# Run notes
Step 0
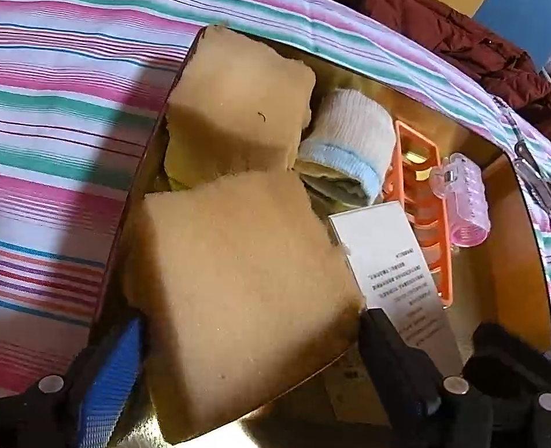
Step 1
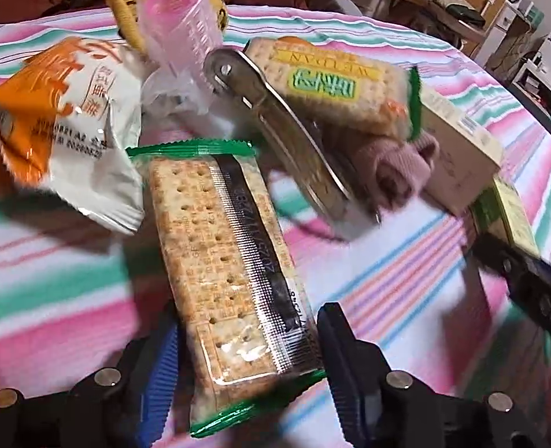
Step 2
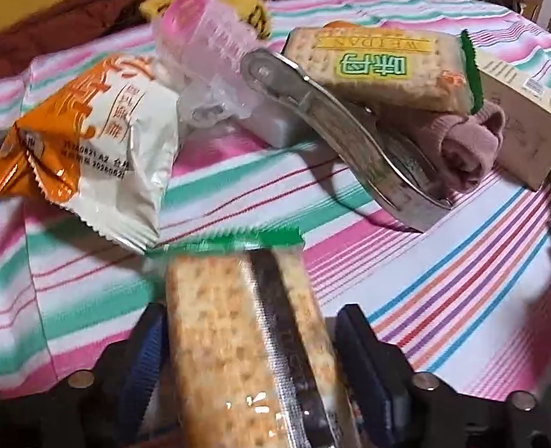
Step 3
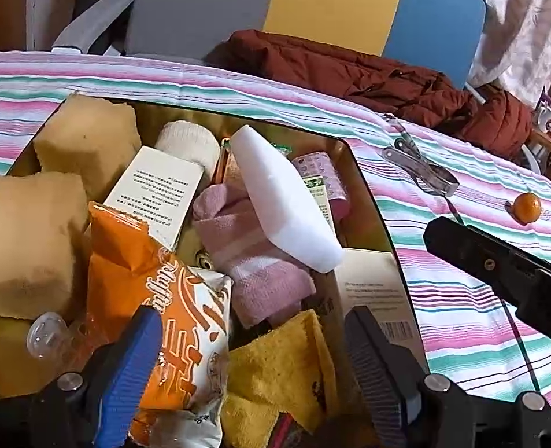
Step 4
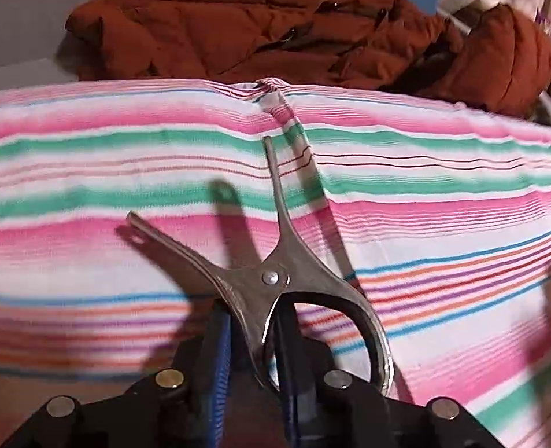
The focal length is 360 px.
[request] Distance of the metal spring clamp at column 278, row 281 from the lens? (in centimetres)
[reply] 12.0
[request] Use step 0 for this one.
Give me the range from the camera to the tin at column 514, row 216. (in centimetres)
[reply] 24.5
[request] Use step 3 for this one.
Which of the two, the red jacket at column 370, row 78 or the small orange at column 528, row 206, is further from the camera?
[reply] red jacket
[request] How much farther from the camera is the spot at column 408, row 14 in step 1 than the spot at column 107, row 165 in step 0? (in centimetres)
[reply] 89.7
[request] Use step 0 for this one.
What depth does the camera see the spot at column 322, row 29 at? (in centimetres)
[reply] 32.5
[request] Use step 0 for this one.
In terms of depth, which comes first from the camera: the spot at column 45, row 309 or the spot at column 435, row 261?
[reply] spot at column 45, row 309
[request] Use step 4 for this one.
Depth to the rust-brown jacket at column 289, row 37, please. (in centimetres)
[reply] 58.1
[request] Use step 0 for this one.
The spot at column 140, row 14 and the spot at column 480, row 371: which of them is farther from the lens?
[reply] spot at column 140, row 14
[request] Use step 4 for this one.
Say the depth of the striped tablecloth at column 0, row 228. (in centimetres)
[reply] 12.2
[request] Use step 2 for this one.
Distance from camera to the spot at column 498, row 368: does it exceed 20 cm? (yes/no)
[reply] no
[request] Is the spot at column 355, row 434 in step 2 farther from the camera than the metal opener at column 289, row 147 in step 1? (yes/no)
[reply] no
